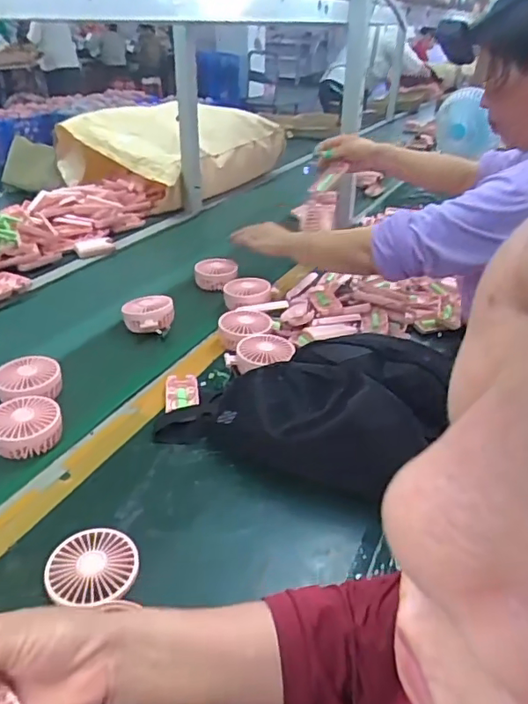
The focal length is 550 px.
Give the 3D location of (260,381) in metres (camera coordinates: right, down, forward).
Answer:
(-0.005, 0.036, 0.657)

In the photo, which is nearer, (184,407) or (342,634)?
(342,634)

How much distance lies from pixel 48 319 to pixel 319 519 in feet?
2.188

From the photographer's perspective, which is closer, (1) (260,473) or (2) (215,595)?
(2) (215,595)

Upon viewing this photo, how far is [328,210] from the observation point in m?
1.502

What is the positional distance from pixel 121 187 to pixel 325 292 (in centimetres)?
71.5

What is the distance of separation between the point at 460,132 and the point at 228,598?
1452mm

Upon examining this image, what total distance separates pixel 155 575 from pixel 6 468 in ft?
0.797

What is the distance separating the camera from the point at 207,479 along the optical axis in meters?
0.655

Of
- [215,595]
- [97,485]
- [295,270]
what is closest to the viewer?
[215,595]

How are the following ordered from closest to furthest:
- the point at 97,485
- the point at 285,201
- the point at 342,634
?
the point at 342,634 < the point at 97,485 < the point at 285,201

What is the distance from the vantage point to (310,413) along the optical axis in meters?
0.638

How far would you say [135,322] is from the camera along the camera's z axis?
900mm

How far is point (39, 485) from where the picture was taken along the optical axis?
2.034 ft

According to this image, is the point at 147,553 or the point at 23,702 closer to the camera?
the point at 23,702

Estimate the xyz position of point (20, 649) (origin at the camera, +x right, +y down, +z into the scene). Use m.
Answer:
(-0.142, 0.174, 0.319)

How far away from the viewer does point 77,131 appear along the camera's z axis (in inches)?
55.50

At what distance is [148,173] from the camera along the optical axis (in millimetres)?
1376

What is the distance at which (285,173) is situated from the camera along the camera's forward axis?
1.820m

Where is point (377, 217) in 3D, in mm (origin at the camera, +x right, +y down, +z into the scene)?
(290, -342, 1390)

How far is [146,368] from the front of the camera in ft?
2.899

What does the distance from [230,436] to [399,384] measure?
239mm

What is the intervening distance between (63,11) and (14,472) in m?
0.502
